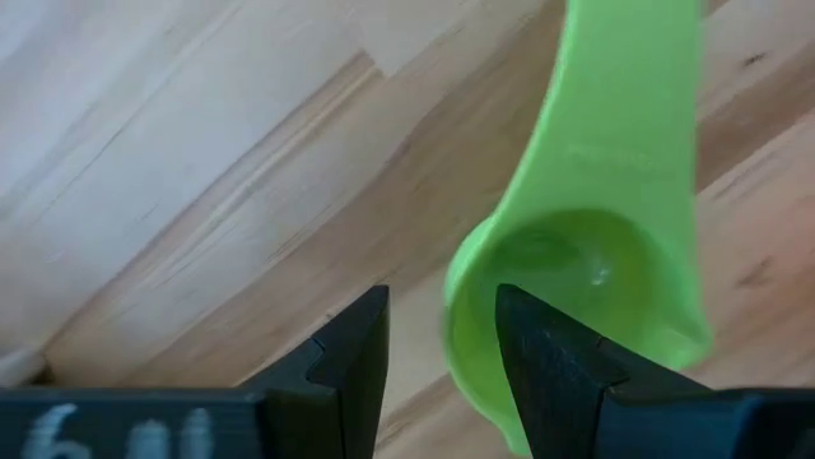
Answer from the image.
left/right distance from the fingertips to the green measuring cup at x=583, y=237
right 1.5 inches
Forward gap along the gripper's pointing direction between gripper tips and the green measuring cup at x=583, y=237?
about 0.5 inches
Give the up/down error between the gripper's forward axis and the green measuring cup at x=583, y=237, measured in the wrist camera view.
up 0.6 inches
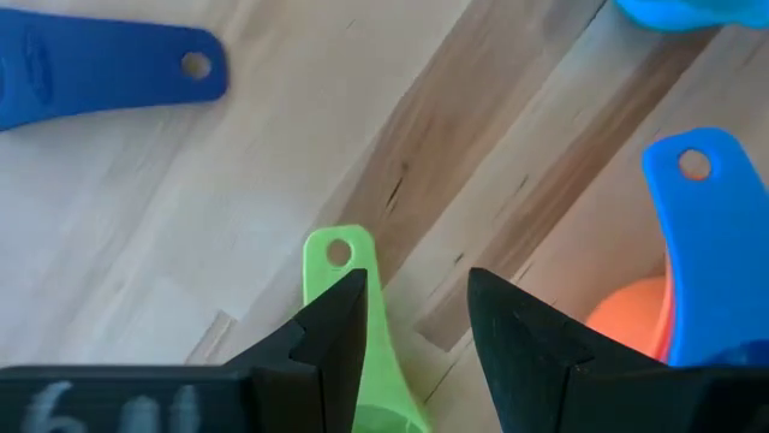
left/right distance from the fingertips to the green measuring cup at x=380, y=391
left 0.5 inches
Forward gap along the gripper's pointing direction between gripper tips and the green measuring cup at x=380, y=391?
about 1.0 inches
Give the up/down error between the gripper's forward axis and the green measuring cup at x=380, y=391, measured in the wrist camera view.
down 2.5 inches
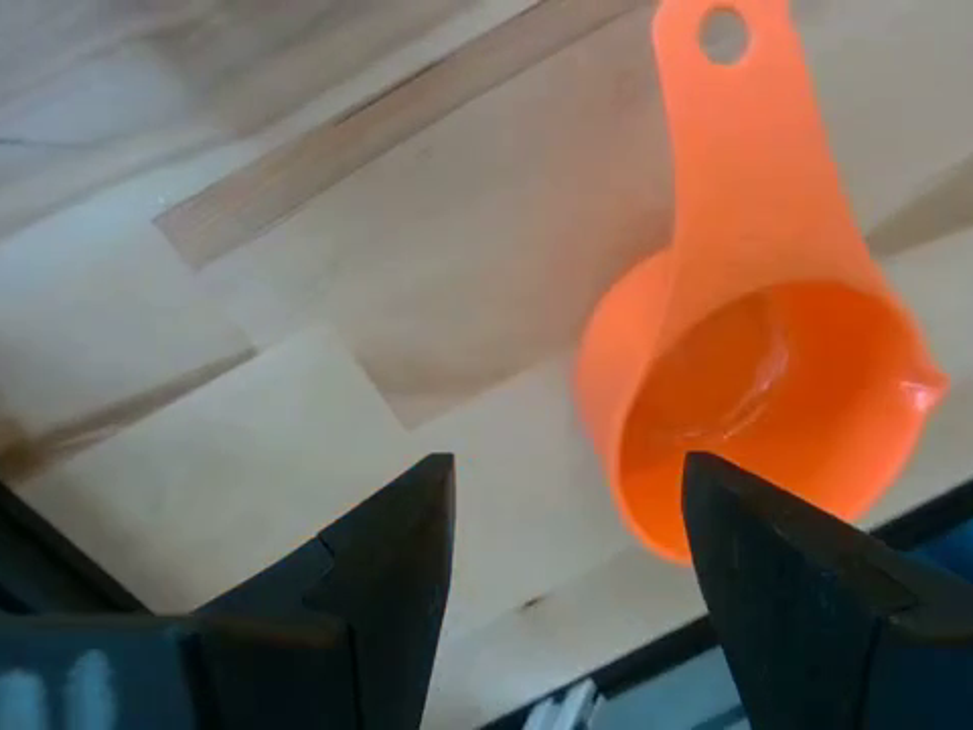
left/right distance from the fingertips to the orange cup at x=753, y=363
right 2.4 inches
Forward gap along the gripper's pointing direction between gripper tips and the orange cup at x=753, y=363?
about 3.7 inches
